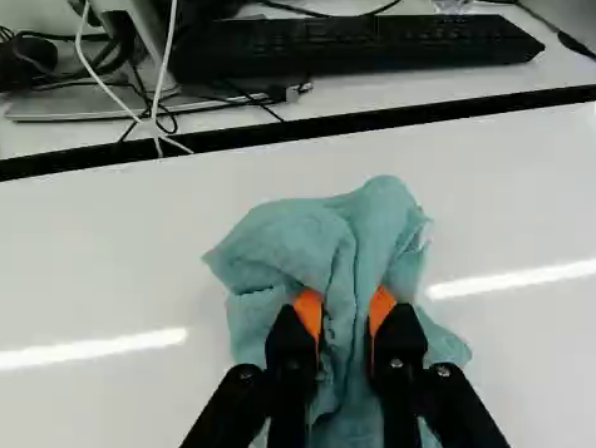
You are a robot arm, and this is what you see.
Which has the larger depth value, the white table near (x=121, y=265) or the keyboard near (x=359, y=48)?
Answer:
The keyboard.
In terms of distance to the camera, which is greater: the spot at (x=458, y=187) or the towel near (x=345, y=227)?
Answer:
The spot at (x=458, y=187).
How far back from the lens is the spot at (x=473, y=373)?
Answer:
0.168m.
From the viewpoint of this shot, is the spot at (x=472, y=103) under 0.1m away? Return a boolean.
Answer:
False
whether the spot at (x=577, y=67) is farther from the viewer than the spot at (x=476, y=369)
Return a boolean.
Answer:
True
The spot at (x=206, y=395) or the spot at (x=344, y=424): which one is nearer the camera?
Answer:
The spot at (x=344, y=424).
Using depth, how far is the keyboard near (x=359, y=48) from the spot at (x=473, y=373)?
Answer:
0.354m.
